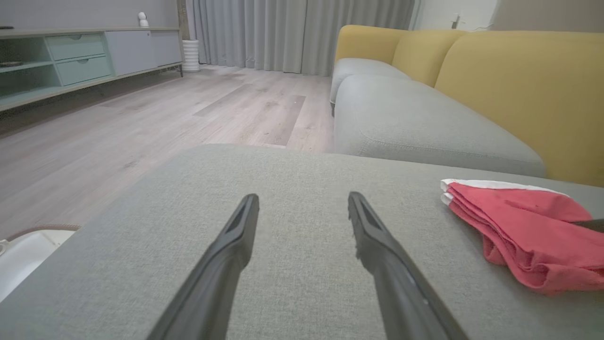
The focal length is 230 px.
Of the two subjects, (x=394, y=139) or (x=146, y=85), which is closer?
(x=394, y=139)

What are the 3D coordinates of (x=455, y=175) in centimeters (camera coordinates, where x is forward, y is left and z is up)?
(40.1, -27.0, 0.8)

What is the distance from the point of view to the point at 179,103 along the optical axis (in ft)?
6.120

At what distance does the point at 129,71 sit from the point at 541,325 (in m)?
2.648

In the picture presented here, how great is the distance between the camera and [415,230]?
0.269m

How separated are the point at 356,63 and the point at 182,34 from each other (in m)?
2.254

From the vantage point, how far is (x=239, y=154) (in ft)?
1.420

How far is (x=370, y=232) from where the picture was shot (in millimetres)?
78

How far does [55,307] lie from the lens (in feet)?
0.604

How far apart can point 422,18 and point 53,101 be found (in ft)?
12.286

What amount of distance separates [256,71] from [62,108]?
96.55 inches

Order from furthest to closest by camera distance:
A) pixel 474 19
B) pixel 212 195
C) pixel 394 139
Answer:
1. pixel 474 19
2. pixel 394 139
3. pixel 212 195

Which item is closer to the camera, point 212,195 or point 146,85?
point 212,195

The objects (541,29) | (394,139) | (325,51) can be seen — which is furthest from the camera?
(325,51)

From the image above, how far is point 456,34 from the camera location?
140.9 centimetres

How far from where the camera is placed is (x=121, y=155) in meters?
1.103

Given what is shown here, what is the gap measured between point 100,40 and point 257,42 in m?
2.292

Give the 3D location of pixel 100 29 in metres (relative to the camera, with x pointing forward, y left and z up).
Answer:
(1.597, 1.473, 1.106)

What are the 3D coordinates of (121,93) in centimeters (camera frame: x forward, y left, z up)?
(198.4, 159.4, 76.4)

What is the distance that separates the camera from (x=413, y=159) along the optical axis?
62.4 cm

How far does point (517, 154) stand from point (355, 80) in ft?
2.957

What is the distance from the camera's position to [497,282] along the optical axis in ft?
0.708

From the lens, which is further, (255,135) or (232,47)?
(232,47)
